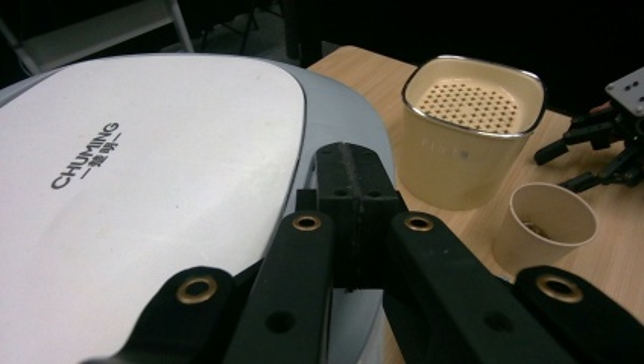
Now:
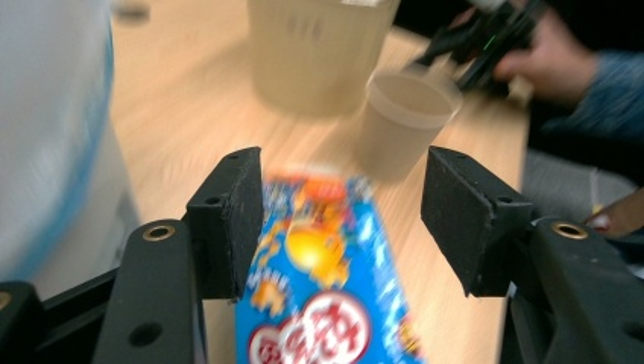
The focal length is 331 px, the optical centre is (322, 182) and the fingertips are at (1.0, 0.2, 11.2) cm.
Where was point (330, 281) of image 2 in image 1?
out of view
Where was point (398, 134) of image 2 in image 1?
[538, 248]
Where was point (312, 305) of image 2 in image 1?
out of view
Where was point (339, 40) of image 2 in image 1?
[480, 161]
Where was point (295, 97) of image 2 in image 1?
[439, 195]
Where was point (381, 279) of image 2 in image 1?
out of view
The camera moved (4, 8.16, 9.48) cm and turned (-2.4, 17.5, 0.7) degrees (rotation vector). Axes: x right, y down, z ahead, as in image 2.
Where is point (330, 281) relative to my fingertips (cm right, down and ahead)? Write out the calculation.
Match in image 1: out of view, so can't triangulate
Depth by eye ≈ 21.1 cm
Right of the camera = (x - centre x) * depth / focal length = (330 - 322) * 21.1 / 331 = 0.5 cm
Down from the camera = (y - centre y) * depth / focal length = (281 - 182) * 21.1 / 331 = 6.3 cm
From the fingertips = (right, down, depth) - fingertips = (0.5, 6.3, 21.1) - (1.0, 0.2, 11.2) = (-0.5, 6.1, 9.9) cm
Would the fingertips close on that exact spot? no
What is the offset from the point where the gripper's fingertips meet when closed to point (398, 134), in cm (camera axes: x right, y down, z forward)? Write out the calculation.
Match in image 1: (538, 248)
Lens distortion: small
Without the rotation = (538, 248) rotated by (2.4, -17.5, -0.7) degrees = (414, 224)
Shift in y = 224 - 134 = 90 px
Pixels from centre = 224 - 182 = 42 px
Depth = (focal length * move down - pixels from centre * move ahead) / shift = (331 * 8.16 - 42 * 9.48) / 90 = (2700.96 - 398.16) / 90 = 2302.8 / 90 = 25.6 cm
Right of the camera = (x - centre x) * depth / focal length = (398 - 322) * 25.6 / 331 = 5.9 cm
Down from the camera = (y - centre y) * depth / focal length = (134 - 182) * 25.6 / 331 = -3.7 cm
From the fingertips = (right, down, depth) - fingertips = (5.9, -3.7, 25.6) - (1.0, 0.2, 11.2) = (4.9, -3.9, 14.4) cm
Would the fingertips close on that exact spot? no
